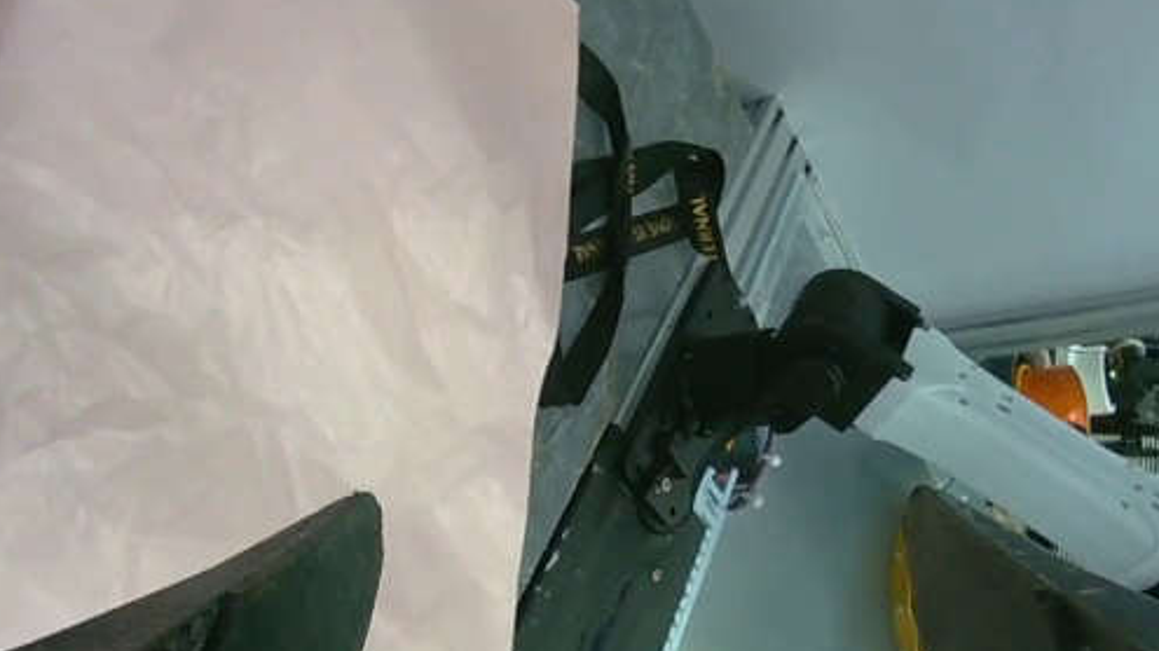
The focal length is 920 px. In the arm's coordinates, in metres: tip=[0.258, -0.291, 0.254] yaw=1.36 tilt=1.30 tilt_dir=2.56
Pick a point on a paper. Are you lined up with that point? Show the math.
Paper: at (232, 90)
Going straight down, the gripper lands at: (44, 557)
Gap right in the image ≈ 0.038 m
Gap up in the image ≈ 0.184 m
Image right, in the arm's axes = (cos(yaw), sin(yaw)) = (cos(1.36), sin(1.36)) = (0.209, 0.978)
Image up, in the arm's axes = (-sin(yaw), cos(yaw)) = (-0.978, 0.209)
Move = gap right · image right + gap up · image up = 0.038 · (0.209, 0.978) + 0.184 · (-0.978, 0.209) = (-0.172, 0.076) m
New position = tip + move = (0.258, -0.291) + (-0.172, 0.076) = (0.086, -0.215) m
Distance to move = √((-0.172)² + 0.076²) = 0.188 m
Lined up (within 0.02 m)? 0.188 ≥ 0.02, so no
